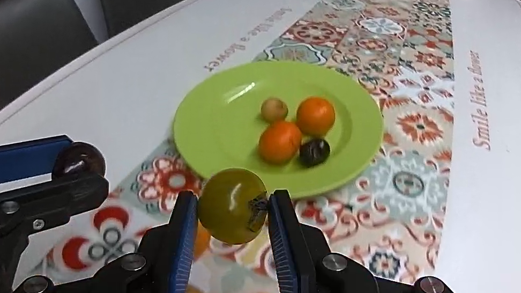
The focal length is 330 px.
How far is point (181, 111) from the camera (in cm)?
35.8
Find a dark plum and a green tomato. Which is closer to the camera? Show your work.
Dark plum: at (314, 152), depth ≈ 28.5 cm
Green tomato: at (232, 212), depth ≈ 11.4 cm
Comparison: 11.4 < 28.5
Closer to the camera: green tomato
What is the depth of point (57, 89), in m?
0.471
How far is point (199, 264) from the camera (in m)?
0.234
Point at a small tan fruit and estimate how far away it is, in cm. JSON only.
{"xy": [274, 109], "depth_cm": 34.2}
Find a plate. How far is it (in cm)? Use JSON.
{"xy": [222, 127], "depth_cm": 35.5}
